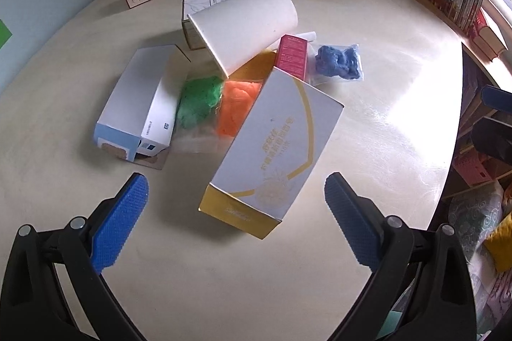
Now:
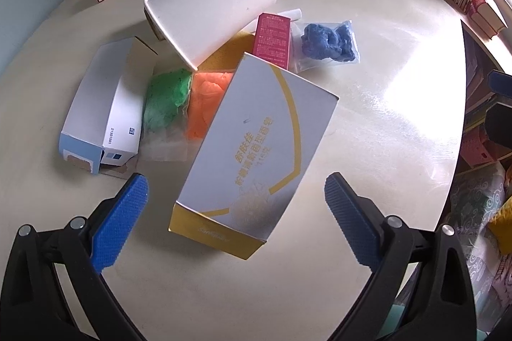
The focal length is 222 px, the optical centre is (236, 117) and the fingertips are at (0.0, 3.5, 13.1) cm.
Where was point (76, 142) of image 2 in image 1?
[113, 131]
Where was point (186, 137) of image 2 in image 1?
[216, 133]
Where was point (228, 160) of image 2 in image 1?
[256, 150]
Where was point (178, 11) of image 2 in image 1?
[219, 28]
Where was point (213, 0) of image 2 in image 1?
[247, 22]
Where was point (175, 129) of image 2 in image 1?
[207, 126]
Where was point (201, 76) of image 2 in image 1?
[231, 84]
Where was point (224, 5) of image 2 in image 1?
[256, 27]
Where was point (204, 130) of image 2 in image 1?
[233, 127]
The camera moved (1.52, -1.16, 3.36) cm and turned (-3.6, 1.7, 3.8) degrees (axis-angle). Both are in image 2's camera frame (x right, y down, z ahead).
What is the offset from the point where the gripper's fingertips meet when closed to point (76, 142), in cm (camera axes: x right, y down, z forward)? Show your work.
In image 1: (113, 131)
Lens distortion: too large to triangulate
Estimated depth ~ 15.2 cm
Right of the camera ~ -13.7 cm
Down from the camera ~ 2.1 cm
Offset = (right, down, depth) - fingertips = (-13.7, 2.1, 15.2) - (0.0, 3.5, 13.1) = (-13.7, -1.4, 2.1) cm
Between the fingers? no
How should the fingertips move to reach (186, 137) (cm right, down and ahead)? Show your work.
In image 1: (216, 133)
Lens distortion: small
Without the rotation = (216, 133) rotated by (3.6, -1.7, -3.8) degrees = (210, 121)
Disparity in x = 210 - 186 = 24 px
Pixels from centre = 210 - 236 = -26 px
Depth = (focal length * move right - pixels from centre * move ahead) / disparity = (222 * 1.52 - (-26) * 3.36) / 24 = (337.44 - (-87.36)) / 24 = 424.8 / 24 = 17.7 cm
Right of the camera = (x - centre x) * depth / focal length = (186 - 236) * 17.7 / 222 = -4.0 cm
Down from the camera = (y - centre y) * depth / focal length = (137 - 117) * 17.7 / 222 = 1.6 cm
Offset = (right, down, depth) - fingertips = (-4.0, 1.6, 17.7) - (0.0, 3.5, 13.1) = (-4.0, -1.9, 4.6) cm
Between the fingers? no
